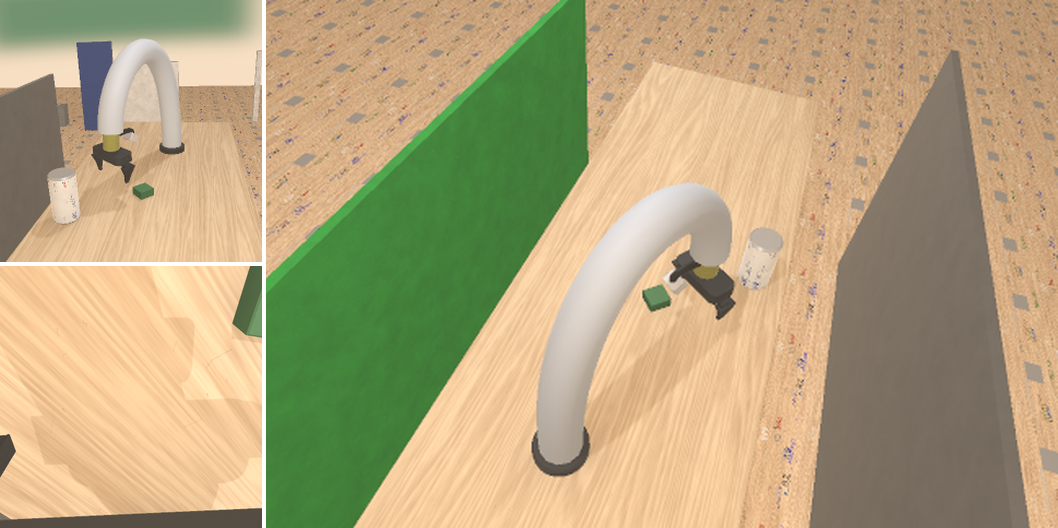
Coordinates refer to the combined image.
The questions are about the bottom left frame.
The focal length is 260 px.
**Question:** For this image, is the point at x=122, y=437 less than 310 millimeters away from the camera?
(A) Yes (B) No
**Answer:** (A)

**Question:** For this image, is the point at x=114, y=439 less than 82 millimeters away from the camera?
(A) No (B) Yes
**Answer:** (A)

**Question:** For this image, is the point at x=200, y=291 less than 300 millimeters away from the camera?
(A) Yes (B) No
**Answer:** (A)

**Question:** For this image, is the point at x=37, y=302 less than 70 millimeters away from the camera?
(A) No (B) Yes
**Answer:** (A)

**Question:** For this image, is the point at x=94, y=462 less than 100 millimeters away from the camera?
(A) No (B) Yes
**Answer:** (A)

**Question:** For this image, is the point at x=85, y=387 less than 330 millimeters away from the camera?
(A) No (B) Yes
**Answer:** (B)

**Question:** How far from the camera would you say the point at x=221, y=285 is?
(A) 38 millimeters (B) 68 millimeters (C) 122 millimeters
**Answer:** (C)

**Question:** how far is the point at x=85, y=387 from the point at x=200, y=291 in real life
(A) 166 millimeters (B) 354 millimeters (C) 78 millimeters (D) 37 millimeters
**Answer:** (C)

